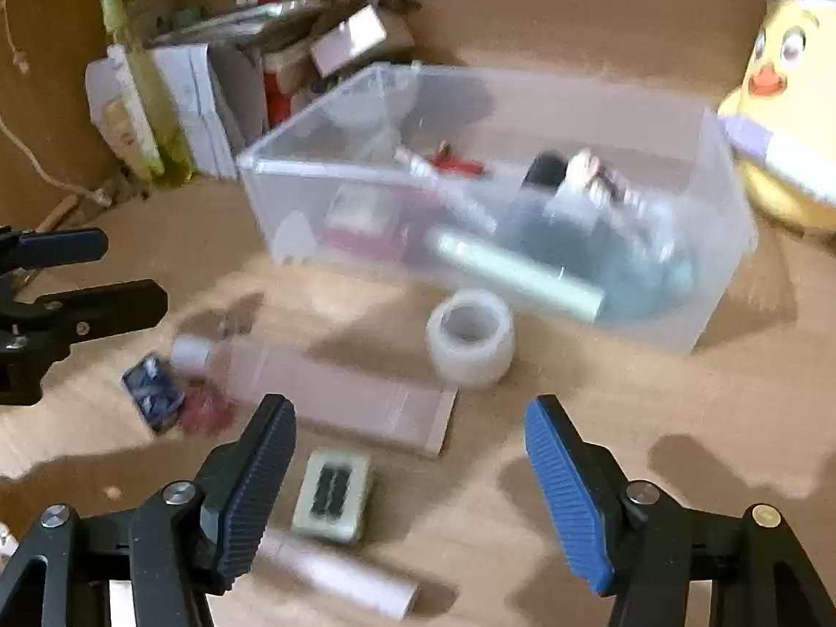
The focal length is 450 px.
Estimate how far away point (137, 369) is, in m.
0.221
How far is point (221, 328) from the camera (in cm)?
24.5
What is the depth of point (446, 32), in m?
0.378
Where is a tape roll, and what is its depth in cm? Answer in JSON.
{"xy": [470, 326], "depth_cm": 20.5}
